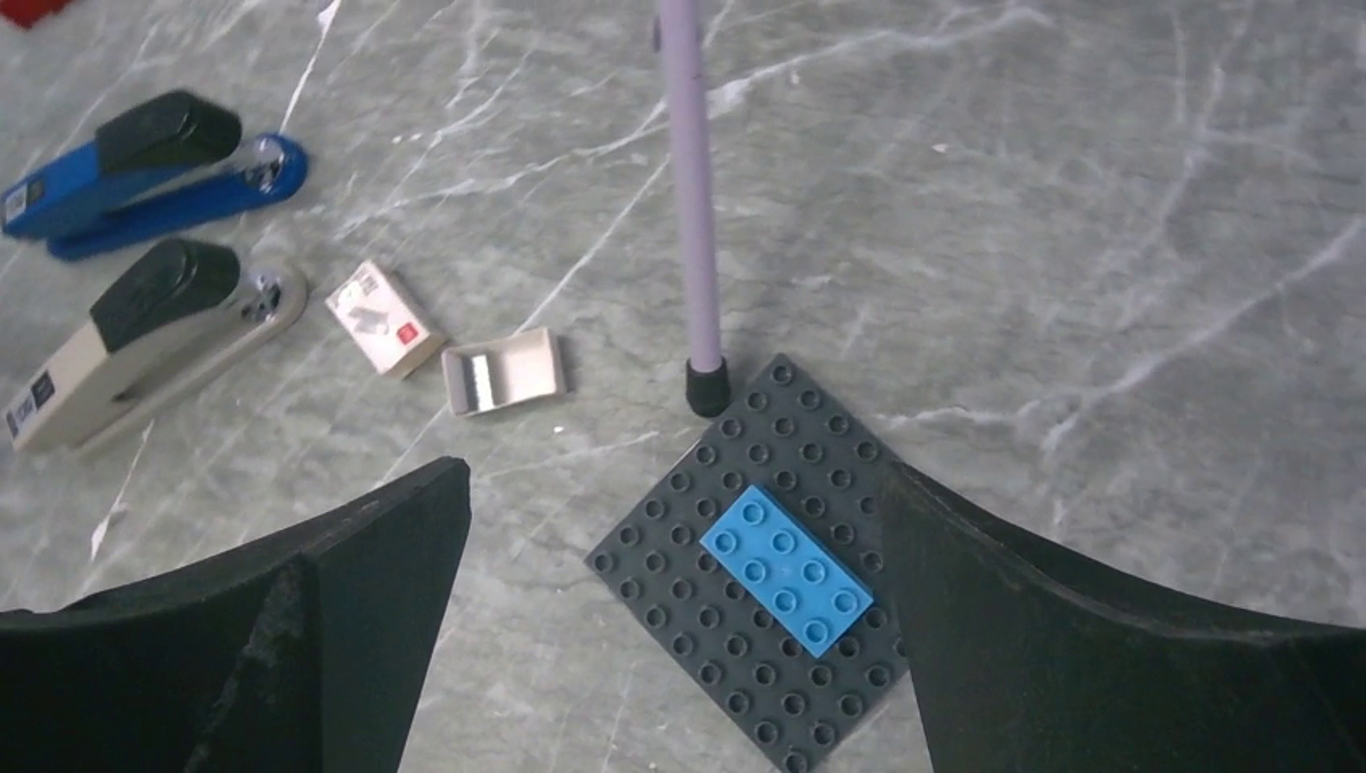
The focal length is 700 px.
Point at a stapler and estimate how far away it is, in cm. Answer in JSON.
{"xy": [187, 313], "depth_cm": 31.6}
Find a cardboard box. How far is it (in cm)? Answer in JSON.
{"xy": [377, 313], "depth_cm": 33.2}
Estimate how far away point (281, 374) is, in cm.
35.5
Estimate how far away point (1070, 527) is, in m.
0.289
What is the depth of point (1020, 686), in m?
0.081
